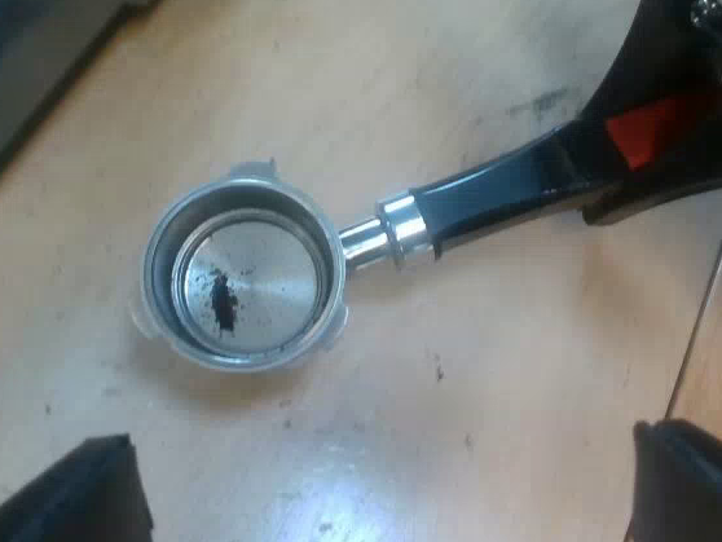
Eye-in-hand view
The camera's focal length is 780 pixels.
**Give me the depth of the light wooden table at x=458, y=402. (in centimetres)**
27.4 cm.

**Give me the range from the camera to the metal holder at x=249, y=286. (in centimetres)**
26.1 cm.

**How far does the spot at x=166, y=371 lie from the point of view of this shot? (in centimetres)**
26.3 cm.

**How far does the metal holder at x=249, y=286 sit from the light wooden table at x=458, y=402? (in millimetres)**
84 mm.

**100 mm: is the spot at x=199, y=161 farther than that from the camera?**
Yes.

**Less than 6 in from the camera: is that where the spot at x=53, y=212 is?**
No.

